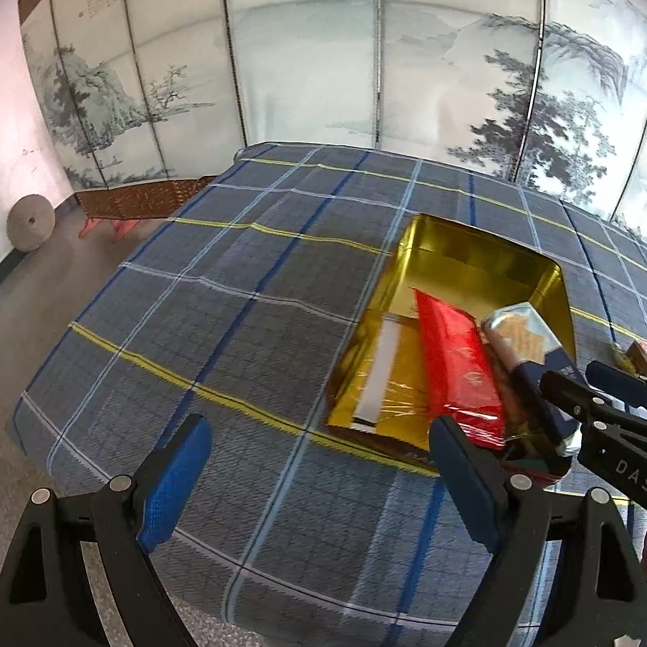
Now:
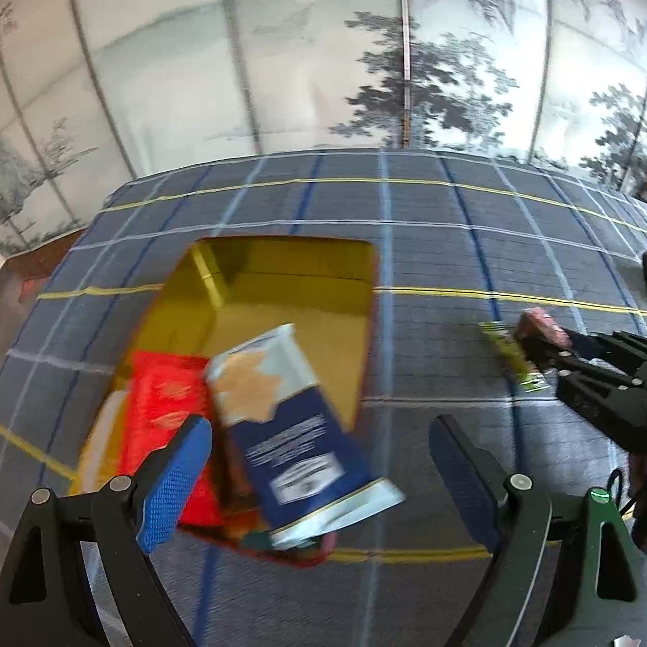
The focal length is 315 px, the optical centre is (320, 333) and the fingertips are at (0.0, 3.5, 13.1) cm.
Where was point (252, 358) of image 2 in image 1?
[519, 319]
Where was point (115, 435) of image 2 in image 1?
[397, 360]
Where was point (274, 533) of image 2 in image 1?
[563, 442]
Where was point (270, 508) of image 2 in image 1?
[558, 424]
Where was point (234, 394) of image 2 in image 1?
[515, 341]
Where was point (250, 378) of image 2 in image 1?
[523, 333]
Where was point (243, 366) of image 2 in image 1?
[515, 323]
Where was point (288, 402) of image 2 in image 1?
[550, 354]
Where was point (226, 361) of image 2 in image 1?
[501, 316]
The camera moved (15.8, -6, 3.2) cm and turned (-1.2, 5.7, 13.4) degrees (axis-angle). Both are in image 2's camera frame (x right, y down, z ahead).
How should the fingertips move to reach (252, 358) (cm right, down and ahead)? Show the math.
Same point in image 1: (519, 319)
Lens distortion: too large to triangulate
Depth by eye ~ 17.7 cm
Right of the camera = (x - centre x) * depth / focal length = (252 - 320) * 17.7 / 315 = -3.8 cm
Down from the camera = (y - centre y) * depth / focal length = (358 - 333) * 17.7 / 315 = 1.4 cm
Offset = (right, down, depth) - fingertips = (-3.8, 1.4, 17.7) - (0.0, 3.5, 13.1) = (-3.8, -2.1, 4.6) cm
Between the fingers? no
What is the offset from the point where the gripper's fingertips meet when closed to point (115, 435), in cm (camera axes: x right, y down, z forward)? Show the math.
Same point in image 1: (397, 360)
Lens distortion: too large to triangulate
Depth by eye ~ 15.6 cm
Right of the camera ~ -12.6 cm
Down from the camera ~ 6.3 cm
Offset = (right, down, depth) - fingertips = (-12.6, 6.3, 15.6) - (0.0, 3.5, 13.1) = (-12.6, 2.8, 2.5) cm
Between the fingers? no
